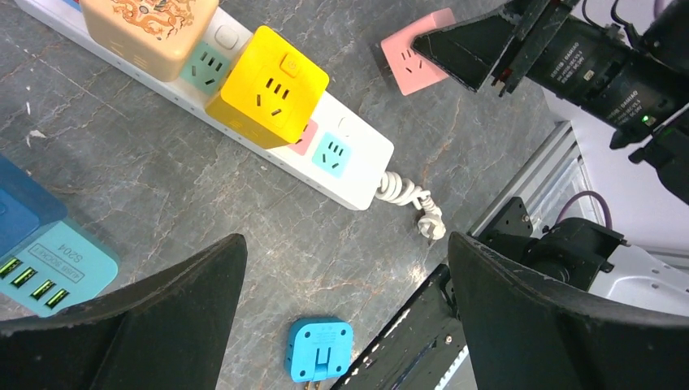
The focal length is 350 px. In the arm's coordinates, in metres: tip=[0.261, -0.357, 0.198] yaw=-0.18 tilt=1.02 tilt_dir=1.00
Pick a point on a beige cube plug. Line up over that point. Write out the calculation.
Beige cube plug: pixel (149, 30)
Going straight down, the gripper lands at: (234, 222)
Offset right in the picture ≈ -0.070 m
Offset up in the picture ≈ 0.111 m
Picture right, in the arm's axes = (cos(yaw), sin(yaw)) = (cos(-0.18), sin(-0.18)) = (0.984, -0.179)
Picture up, in the arm's axes = (-sin(yaw), cos(yaw)) = (0.179, 0.984)
Move = offset right × picture right + offset up × picture up = -0.070 × (0.984, -0.179) + 0.111 × (0.179, 0.984) = (-0.049, 0.122) m
Target = tip + move = (0.261, -0.357) + (-0.049, 0.122) = (0.212, -0.235) m
Length of the move = √((-0.049)² + 0.122²) = 0.131 m
Lined up to begin with (within 0.02 m)? 0.131 ≥ 0.02, so no
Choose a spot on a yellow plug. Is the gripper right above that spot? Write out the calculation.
Yellow plug: pixel (264, 101)
Going straight down, the gripper lands at: (234, 222)
Offset right in the picture ≈ -0.004 m
Offset up in the picture ≈ 0.082 m
Picture right, in the arm's axes = (cos(yaw), sin(yaw)) = (cos(-0.18), sin(-0.18)) = (0.984, -0.179)
Picture up, in the arm's axes = (-sin(yaw), cos(yaw)) = (0.179, 0.984)
Move = offset right × picture right + offset up × picture up = -0.004 × (0.984, -0.179) + 0.082 × (0.179, 0.984) = (0.011, 0.081) m
Target = tip + move = (0.261, -0.357) + (0.011, 0.081) = (0.272, -0.276) m
Length of the move = √(0.011² + 0.081²) = 0.082 m
Lined up (within 0.02 m)? 0.082 ≥ 0.02, so no
